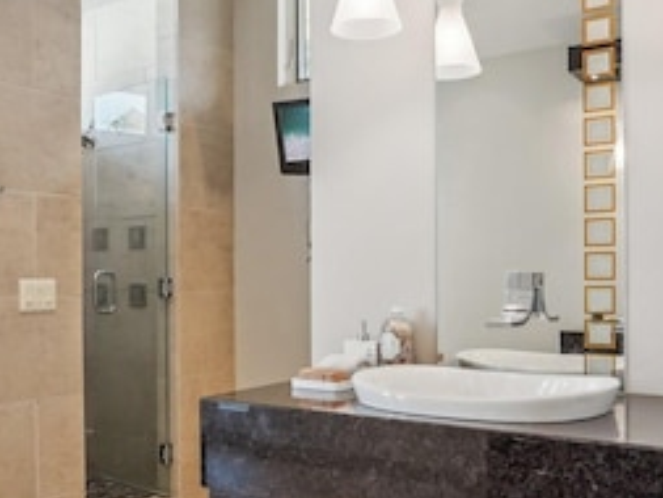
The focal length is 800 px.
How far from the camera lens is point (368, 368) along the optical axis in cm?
228

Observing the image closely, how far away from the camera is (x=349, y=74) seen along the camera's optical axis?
2.61m

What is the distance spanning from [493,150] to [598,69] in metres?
0.34

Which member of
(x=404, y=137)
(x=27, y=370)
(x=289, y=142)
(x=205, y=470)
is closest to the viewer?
(x=205, y=470)

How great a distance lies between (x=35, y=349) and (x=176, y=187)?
3.63 feet

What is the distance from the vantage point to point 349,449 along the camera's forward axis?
1.78 m

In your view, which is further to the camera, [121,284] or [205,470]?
[121,284]

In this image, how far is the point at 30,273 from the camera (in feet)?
10.1

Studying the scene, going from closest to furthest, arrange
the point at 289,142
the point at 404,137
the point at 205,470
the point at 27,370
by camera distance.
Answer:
the point at 205,470, the point at 404,137, the point at 27,370, the point at 289,142

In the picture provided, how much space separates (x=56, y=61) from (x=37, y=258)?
83 cm

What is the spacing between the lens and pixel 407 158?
2504mm

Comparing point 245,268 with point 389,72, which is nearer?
point 389,72

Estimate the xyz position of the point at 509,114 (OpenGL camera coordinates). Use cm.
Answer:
(49, 38, -233)

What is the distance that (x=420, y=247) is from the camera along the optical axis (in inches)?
97.6

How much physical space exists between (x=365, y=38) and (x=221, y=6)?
2.01 m

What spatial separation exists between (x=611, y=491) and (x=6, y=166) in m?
2.46

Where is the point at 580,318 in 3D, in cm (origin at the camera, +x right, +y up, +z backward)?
(65, -19, -219)

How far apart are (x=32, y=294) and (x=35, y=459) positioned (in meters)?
0.67

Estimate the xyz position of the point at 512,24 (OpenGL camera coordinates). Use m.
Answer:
(0.50, 0.63, -2.34)

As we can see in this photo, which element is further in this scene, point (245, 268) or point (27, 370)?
point (245, 268)

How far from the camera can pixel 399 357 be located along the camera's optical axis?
236cm

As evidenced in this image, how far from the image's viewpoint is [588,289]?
2.19 meters

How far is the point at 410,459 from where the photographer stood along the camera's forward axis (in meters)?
1.70
